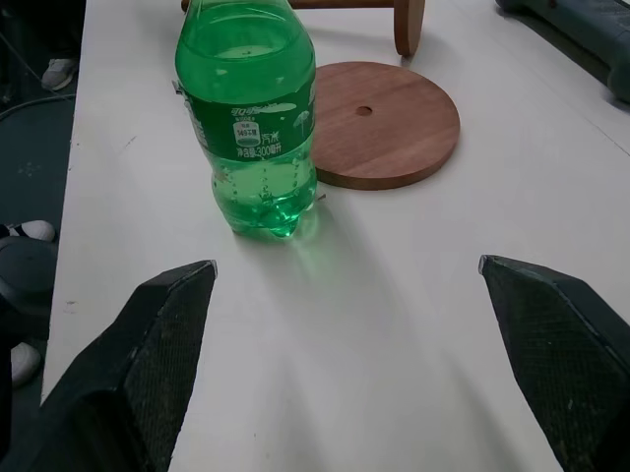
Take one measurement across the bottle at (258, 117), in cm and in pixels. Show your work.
Actual size ≈ 5.3 cm
Edge pixels: (192, 119), (313, 117)
Apparent size = √((313 - 192)² + (119 - 117)²) = 121 px
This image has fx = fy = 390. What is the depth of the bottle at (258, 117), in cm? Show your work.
Distance from the camera = focal length · actual size / apparent size = 390 · 5.3 / 121 = 17.1 cm
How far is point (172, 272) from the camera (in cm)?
8.9
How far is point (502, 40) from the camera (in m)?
0.379
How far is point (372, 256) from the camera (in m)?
0.225
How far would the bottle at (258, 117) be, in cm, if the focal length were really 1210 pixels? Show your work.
Distance from the camera = focal length · actual size / apparent size = 1210 · 5.3 / 121 = 53.0 cm
